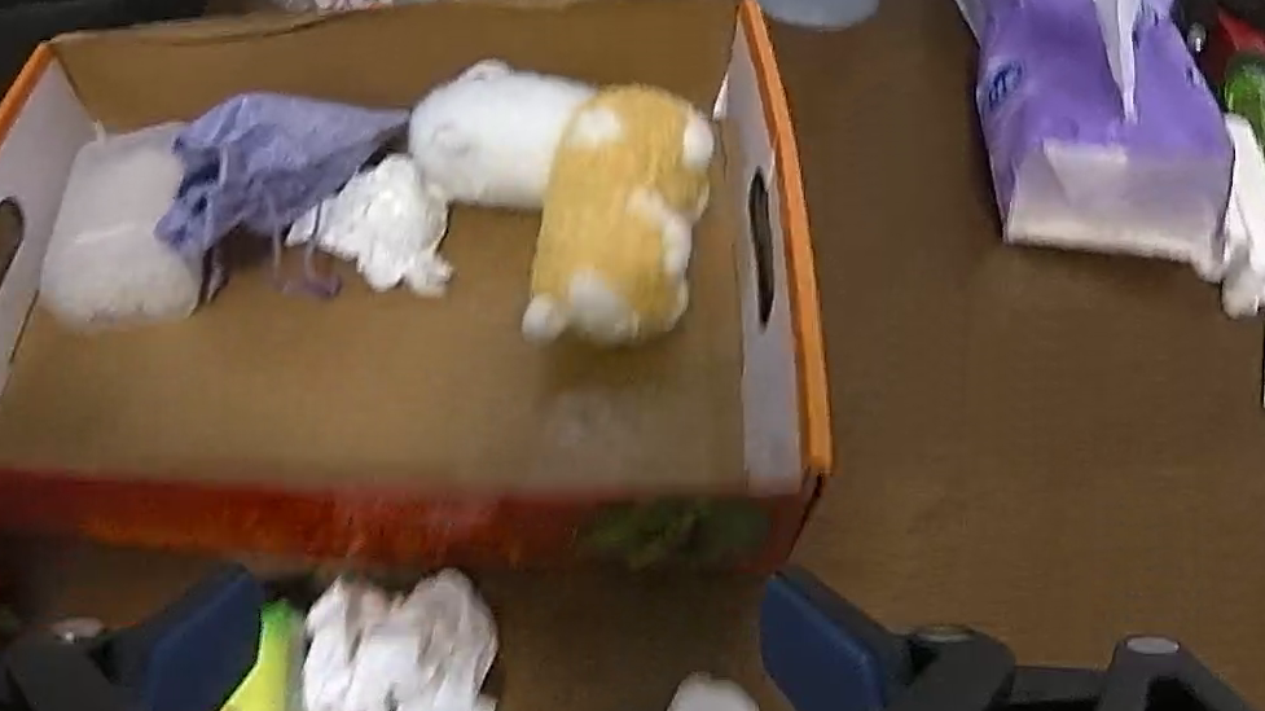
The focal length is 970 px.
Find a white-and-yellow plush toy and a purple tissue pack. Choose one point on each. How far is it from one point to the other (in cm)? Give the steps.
White-and-yellow plush toy: at (629, 176), depth ≈ 33.5 cm
Purple tissue pack: at (1083, 176), depth ≈ 32.6 cm
Gap in the image plane ≈ 18.2 cm
Depth gap = 33.5 - 32.6 = 0.9 cm
Distance = √(gap in the image plane² + depth gap²) = √(18.2² + 0.9²) = 18.2 cm
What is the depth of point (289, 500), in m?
0.264
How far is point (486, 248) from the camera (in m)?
0.389
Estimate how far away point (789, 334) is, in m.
0.286
